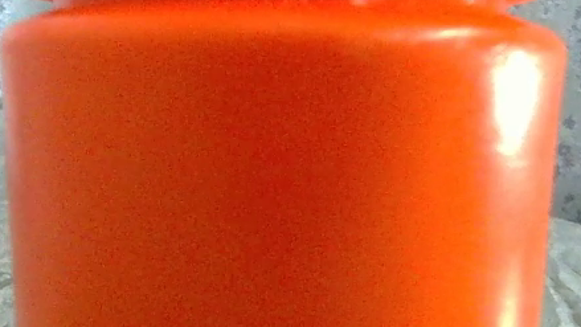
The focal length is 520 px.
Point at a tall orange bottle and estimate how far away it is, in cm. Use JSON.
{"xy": [282, 103], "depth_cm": 4.3}
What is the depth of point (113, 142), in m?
0.045
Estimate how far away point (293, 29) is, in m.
0.043
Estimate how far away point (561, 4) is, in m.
0.509
